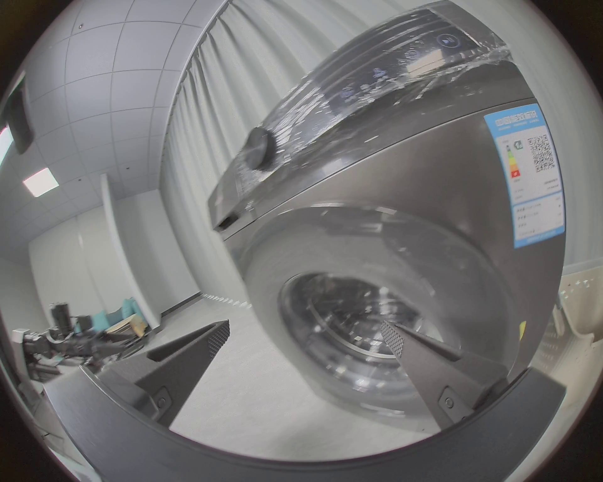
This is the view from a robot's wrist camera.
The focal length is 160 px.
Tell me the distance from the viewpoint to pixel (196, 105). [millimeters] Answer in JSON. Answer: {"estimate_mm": 1137}
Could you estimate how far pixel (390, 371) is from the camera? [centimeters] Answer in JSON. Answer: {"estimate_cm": 26.4}
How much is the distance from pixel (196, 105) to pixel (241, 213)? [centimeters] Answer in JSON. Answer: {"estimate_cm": 179.8}
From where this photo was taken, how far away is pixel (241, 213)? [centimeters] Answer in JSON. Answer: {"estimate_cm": 28.2}
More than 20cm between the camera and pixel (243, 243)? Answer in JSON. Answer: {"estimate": true}
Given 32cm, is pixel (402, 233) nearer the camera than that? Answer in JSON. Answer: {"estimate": true}
